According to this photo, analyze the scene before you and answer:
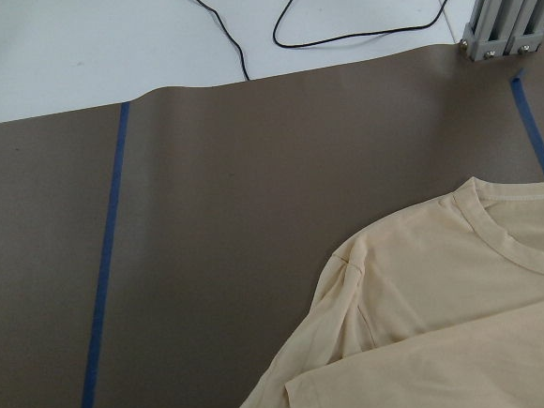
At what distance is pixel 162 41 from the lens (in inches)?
26.96

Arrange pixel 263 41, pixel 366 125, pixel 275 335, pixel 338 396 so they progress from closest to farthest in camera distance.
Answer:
pixel 338 396, pixel 275 335, pixel 366 125, pixel 263 41

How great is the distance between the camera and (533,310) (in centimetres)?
31.7

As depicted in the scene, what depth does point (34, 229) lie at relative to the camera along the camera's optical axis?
1.421 ft

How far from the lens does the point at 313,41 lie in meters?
0.629

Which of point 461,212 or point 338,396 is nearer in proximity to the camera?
point 338,396

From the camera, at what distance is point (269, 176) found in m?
0.412

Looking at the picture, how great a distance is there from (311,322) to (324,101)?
222mm

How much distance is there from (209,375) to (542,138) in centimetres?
34.9

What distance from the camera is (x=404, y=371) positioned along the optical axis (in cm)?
31.5

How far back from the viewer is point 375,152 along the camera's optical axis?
0.403 meters

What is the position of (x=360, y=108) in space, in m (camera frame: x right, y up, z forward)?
(0.088, 0.095, 0.429)

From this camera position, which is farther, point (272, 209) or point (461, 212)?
point (272, 209)

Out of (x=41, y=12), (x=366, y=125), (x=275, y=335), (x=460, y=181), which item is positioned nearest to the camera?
(x=275, y=335)

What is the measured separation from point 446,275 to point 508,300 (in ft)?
0.153

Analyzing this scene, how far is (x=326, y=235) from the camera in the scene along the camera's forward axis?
37.5 centimetres

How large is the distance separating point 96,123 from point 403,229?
0.347 m

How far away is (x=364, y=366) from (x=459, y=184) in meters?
0.176

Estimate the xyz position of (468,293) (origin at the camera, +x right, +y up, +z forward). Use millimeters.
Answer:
(151, -69, 331)

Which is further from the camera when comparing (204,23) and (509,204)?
(204,23)

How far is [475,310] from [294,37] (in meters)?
0.471

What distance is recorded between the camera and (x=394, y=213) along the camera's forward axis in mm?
371

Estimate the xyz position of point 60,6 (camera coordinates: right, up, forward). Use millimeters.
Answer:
(-376, 352, 775)
